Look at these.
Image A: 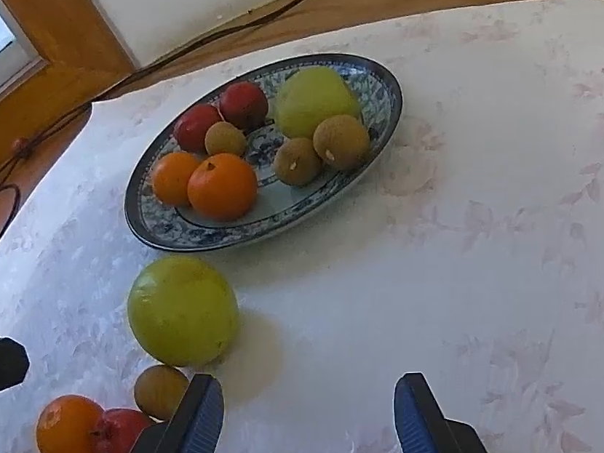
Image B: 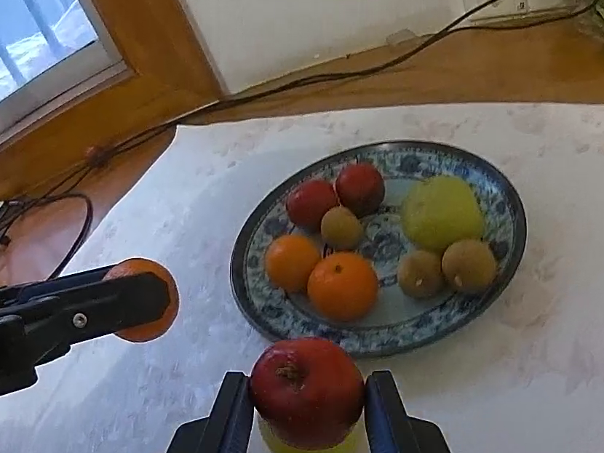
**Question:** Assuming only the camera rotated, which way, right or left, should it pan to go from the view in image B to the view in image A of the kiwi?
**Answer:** Right

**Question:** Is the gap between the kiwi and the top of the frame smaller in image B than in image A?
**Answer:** No

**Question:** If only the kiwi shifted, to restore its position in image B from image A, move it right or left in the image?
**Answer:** Right

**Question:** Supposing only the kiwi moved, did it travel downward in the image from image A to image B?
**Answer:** Yes

